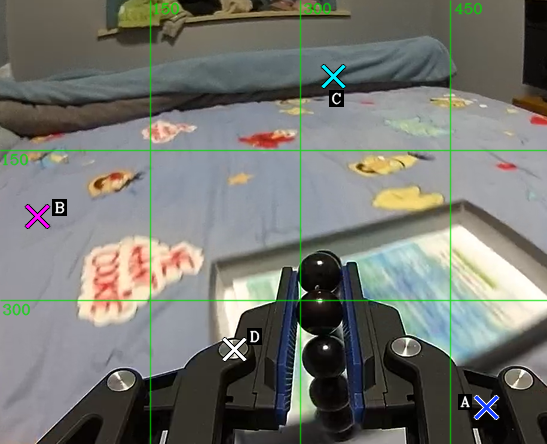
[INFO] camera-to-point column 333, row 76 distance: 1.142 metres
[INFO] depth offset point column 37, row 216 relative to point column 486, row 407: 0.474 metres
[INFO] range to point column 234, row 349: 0.080 metres
